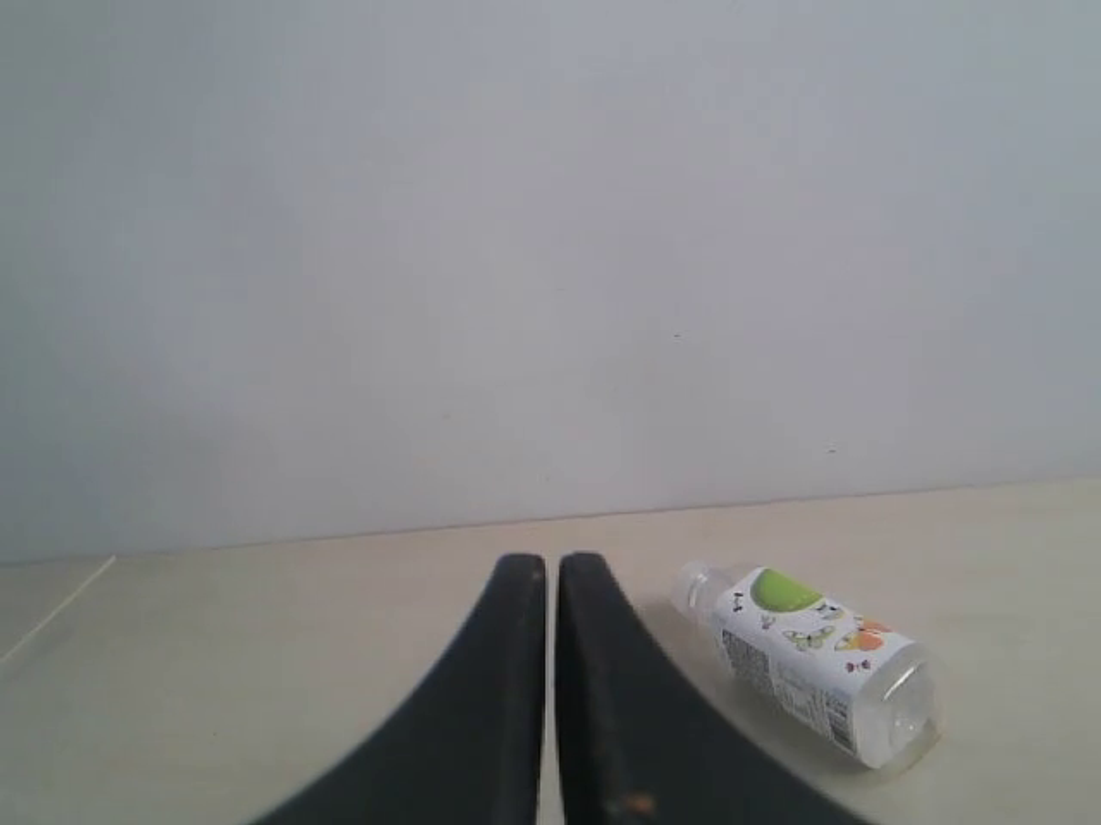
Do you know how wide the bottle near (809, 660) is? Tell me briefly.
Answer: Around 7.1 cm across.
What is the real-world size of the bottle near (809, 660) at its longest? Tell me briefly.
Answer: 17.6 cm, roughly.
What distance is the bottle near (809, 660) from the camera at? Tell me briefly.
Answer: Looks like 47.4 cm.
